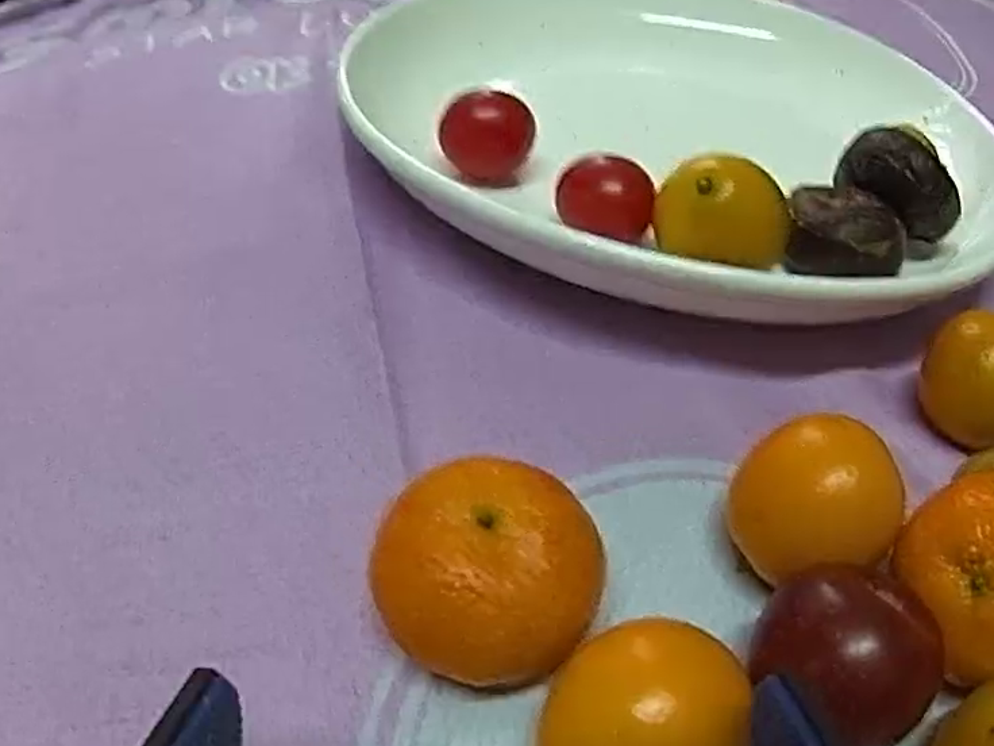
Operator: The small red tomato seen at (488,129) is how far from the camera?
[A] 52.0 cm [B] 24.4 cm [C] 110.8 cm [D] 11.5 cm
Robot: B
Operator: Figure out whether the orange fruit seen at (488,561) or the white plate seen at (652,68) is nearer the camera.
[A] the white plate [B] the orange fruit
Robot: B
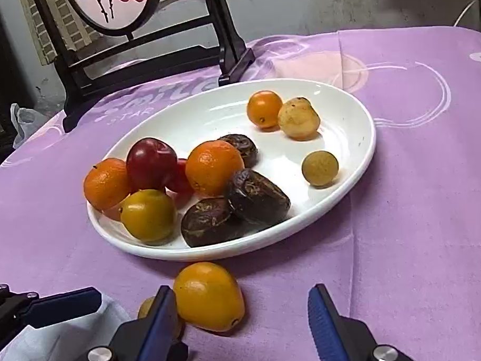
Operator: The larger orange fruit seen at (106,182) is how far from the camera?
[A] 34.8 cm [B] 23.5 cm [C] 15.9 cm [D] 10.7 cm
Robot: B
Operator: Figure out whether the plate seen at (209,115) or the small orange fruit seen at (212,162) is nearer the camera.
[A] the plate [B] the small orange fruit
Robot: B
